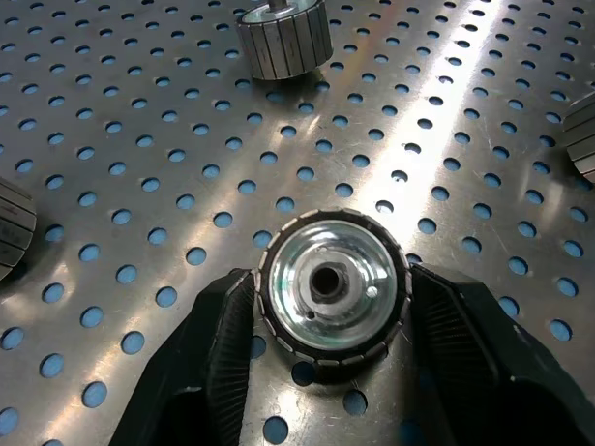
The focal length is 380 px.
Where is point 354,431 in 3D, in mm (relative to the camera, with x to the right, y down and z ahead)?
(14, 51, 92)

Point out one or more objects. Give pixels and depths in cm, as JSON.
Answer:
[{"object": "roller", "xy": [334, 285], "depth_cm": 10.1}]

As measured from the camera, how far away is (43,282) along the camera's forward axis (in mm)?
112

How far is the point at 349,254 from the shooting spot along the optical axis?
0.10 m

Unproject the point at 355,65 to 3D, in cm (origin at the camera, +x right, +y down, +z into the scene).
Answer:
(2.5, -6.9, 16.8)

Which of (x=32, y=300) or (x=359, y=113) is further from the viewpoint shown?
(x=359, y=113)

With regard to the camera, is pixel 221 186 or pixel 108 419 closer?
pixel 108 419

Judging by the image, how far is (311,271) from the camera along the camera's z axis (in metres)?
0.10

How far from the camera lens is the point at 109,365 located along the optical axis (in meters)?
0.10

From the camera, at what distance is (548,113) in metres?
0.15

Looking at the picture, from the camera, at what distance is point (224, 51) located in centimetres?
17.2

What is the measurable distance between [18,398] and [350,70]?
0.16 metres

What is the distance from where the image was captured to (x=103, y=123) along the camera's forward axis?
0.15 metres

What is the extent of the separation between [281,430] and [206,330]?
0.04m

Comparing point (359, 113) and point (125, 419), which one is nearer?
point (125, 419)

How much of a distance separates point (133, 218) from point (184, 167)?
0.99 inches

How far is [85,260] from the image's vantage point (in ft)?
0.38

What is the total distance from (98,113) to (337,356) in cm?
13.0
